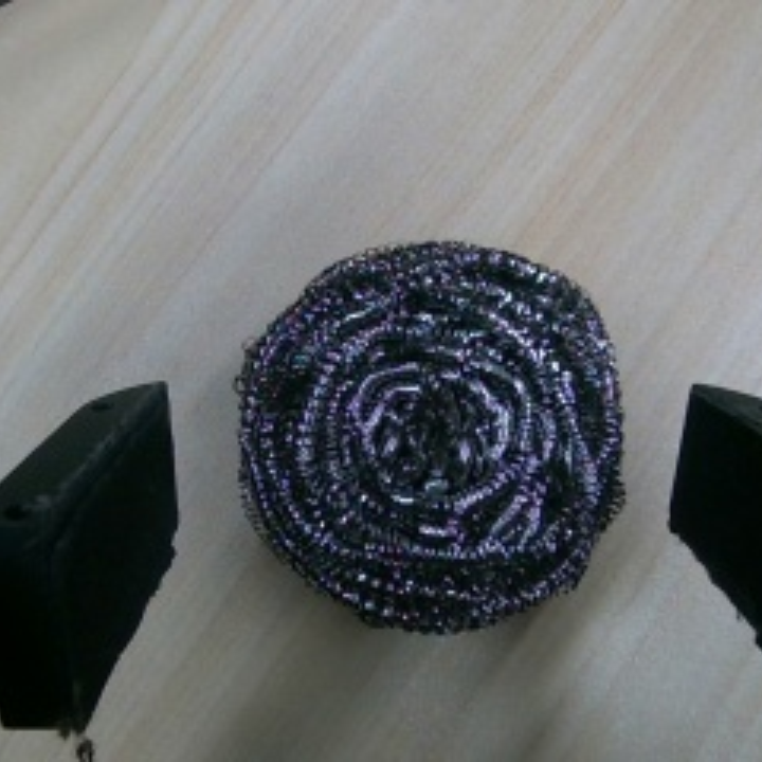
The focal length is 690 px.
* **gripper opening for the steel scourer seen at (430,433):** 0.054 m
